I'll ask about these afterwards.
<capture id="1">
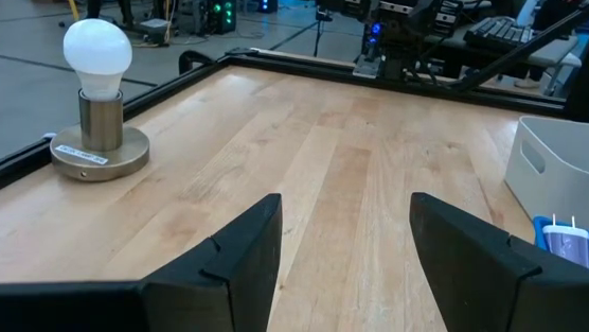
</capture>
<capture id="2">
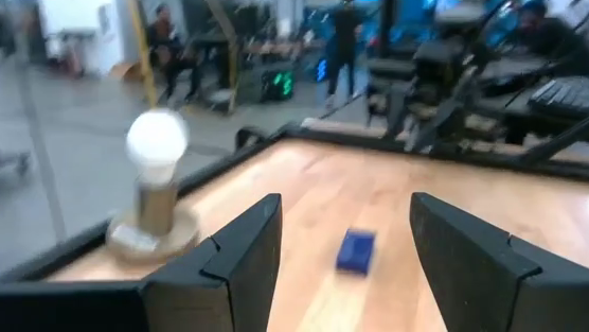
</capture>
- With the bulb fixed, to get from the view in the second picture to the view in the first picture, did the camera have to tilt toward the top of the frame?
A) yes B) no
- B)
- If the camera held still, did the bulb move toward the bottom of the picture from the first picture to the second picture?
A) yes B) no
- A)
